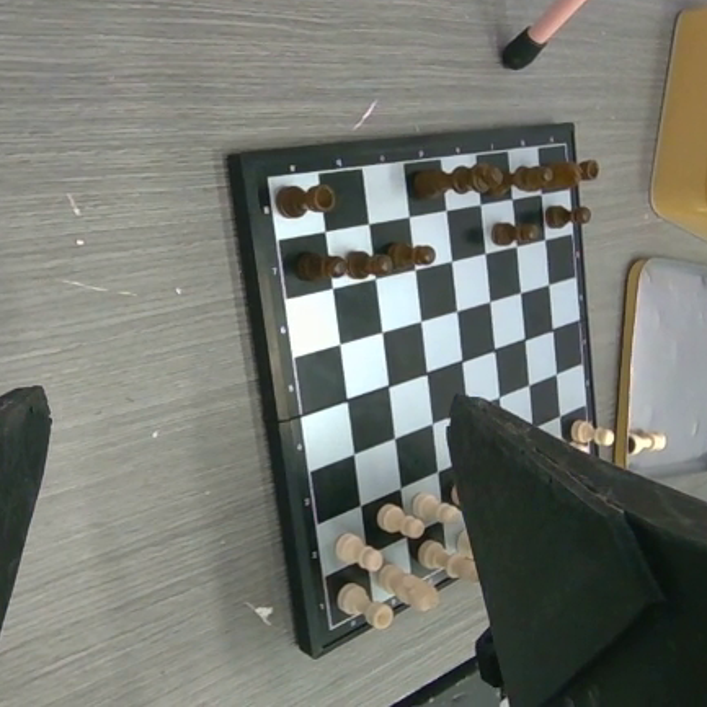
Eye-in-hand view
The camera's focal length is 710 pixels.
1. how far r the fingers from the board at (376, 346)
27.1 centimetres
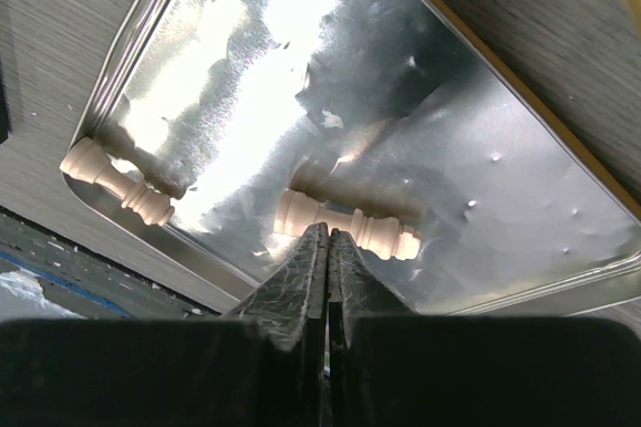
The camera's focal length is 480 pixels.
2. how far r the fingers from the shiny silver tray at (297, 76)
5.1 centimetres
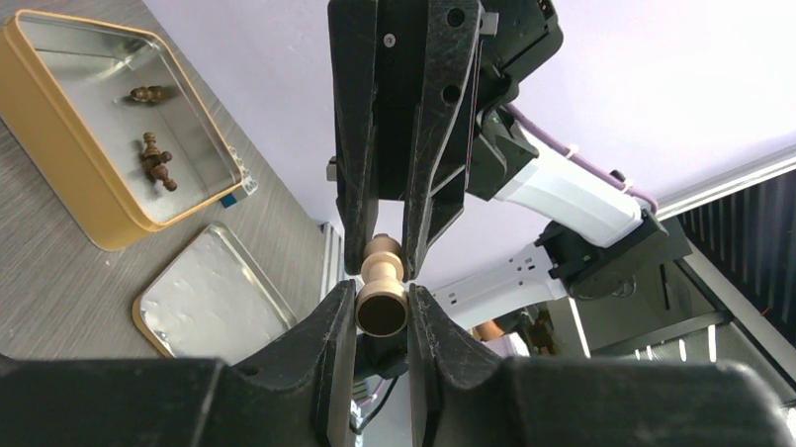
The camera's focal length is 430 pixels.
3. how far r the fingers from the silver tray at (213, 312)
34.8 centimetres
